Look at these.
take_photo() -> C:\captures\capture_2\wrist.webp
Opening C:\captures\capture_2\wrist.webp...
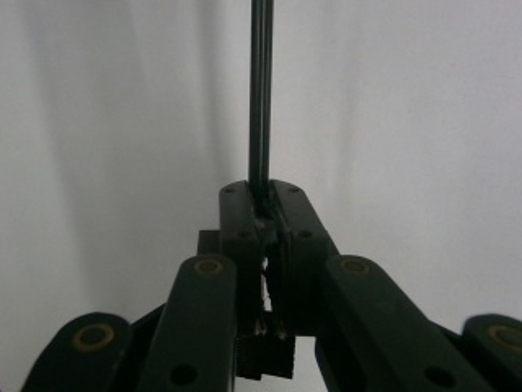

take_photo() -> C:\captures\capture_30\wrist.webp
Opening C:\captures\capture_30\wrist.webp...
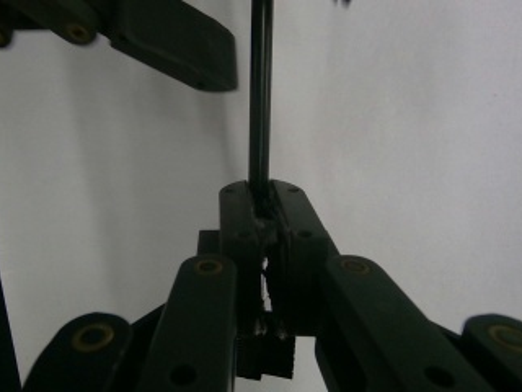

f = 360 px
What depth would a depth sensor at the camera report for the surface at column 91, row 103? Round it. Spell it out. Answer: sixteen centimetres
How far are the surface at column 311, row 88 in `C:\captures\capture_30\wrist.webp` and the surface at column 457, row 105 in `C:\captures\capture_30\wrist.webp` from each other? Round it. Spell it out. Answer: six centimetres
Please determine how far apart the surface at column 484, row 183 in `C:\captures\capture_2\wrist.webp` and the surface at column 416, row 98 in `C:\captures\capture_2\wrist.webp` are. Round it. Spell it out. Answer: five centimetres
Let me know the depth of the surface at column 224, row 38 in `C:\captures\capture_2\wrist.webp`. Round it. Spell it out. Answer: sixteen centimetres
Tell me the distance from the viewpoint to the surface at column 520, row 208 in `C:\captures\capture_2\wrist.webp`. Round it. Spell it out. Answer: seventeen centimetres
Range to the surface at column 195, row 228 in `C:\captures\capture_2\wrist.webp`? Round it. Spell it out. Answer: seventeen centimetres
